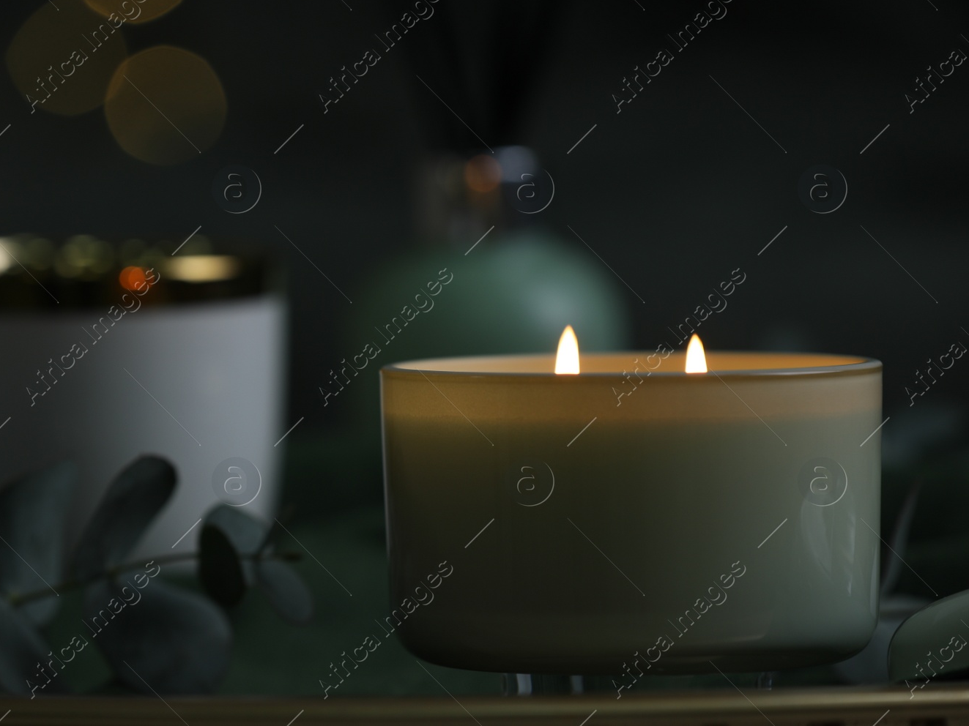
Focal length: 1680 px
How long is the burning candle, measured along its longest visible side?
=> 99 mm
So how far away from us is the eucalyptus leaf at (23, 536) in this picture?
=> 397 mm
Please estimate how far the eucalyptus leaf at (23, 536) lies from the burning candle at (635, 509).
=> 150 mm
